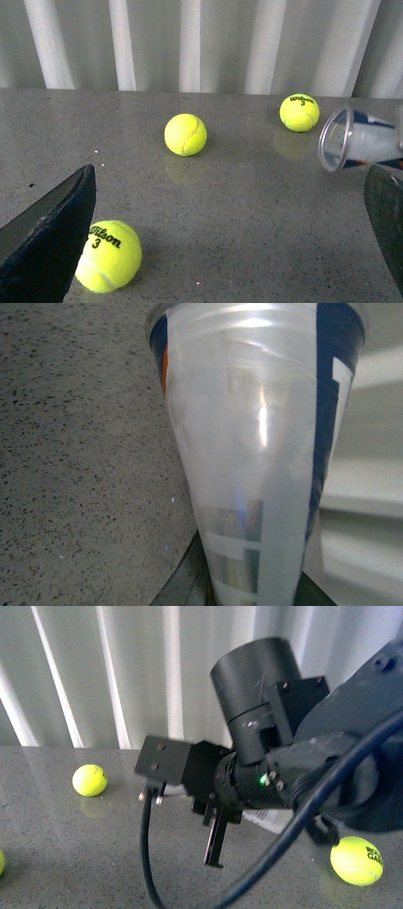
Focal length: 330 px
> Compute the lateral displacement of the plastic cup at pixel <346, 140> from the center of the fingertips.
140mm right.
> Ignoring left-right and up-down, how far ahead of the fingers along the tool axis is the plastic cup at pixel <346, 140>?
190mm.
